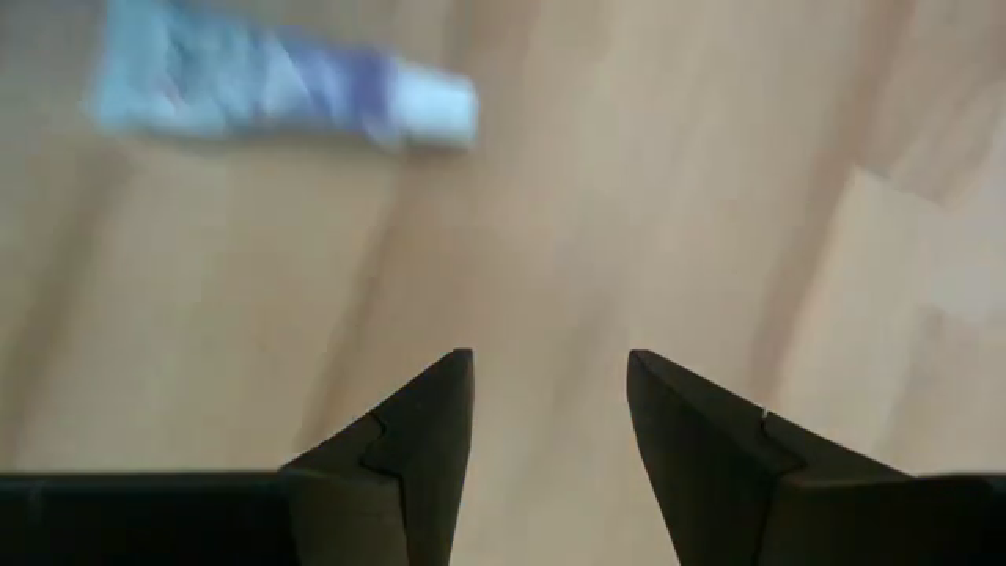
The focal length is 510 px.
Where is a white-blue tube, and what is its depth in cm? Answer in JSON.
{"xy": [283, 87], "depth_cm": 12.9}
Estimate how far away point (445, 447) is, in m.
0.08
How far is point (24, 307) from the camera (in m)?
0.14
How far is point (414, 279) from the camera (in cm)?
15.1
